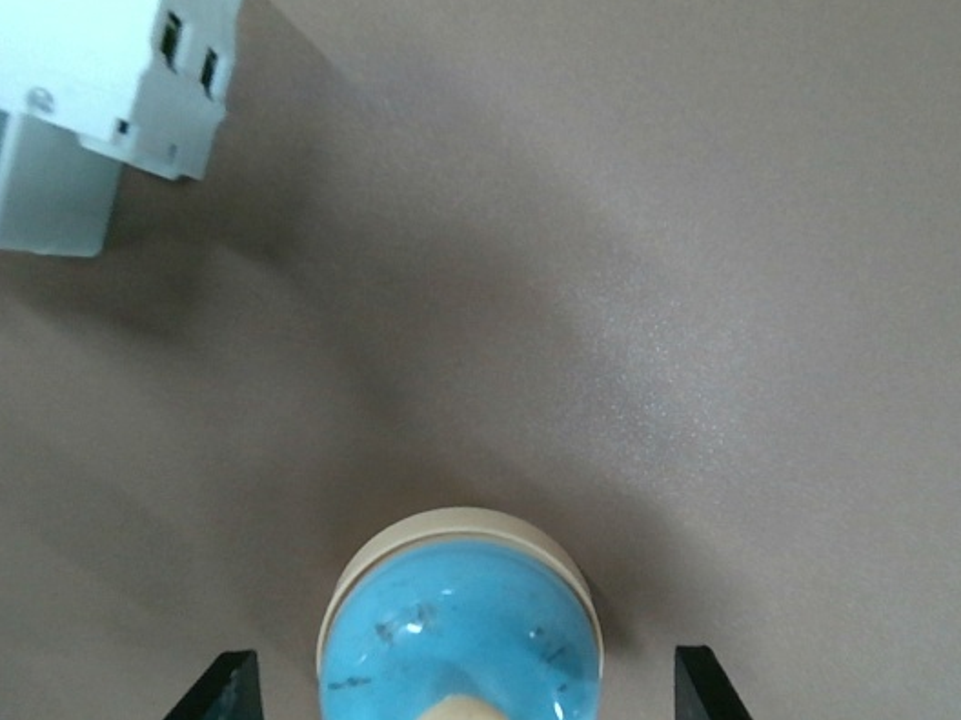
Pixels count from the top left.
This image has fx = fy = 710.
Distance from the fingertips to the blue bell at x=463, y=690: 3.9 cm.
